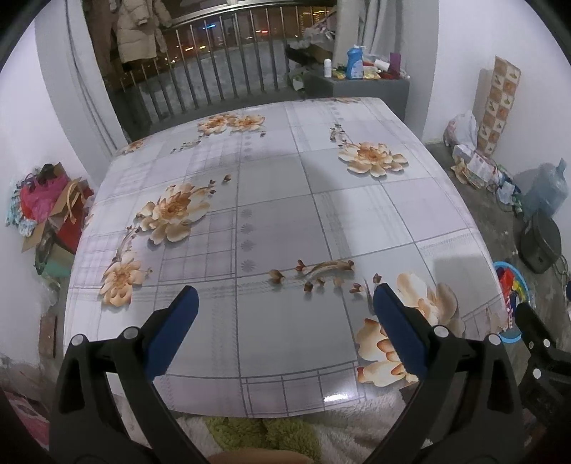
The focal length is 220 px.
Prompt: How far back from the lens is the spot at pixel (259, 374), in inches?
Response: 6.0 inches.

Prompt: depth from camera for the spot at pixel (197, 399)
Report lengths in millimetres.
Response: 137 millimetres.

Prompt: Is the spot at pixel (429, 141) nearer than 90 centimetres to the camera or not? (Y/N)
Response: N.

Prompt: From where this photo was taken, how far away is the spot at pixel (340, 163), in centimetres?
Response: 31.6 centimetres.

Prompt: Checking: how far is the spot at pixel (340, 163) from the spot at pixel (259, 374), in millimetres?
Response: 294 millimetres.

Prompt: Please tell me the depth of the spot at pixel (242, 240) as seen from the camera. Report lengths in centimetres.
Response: 24.4 centimetres.

